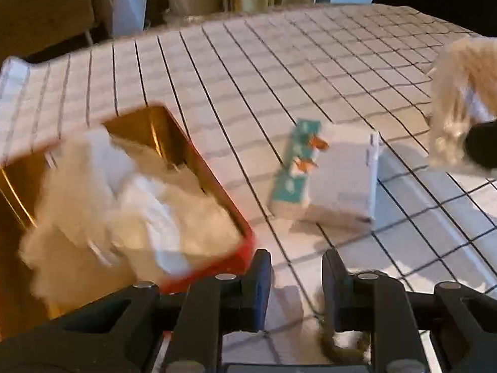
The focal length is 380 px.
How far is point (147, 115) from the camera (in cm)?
32.6
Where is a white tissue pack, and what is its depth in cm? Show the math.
Pixel: (326, 179)
Edge pixels: (282, 166), (376, 180)
Size in pixels = √((376 − 282)² + (180 − 166)²) = 95 px
Physical size ≈ 8.4 cm
Distance from the camera = focal length × physical size ÷ size in pixels = 380 × 8.4 ÷ 95 = 33.6 cm
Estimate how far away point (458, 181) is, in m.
0.357
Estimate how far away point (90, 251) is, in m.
0.220
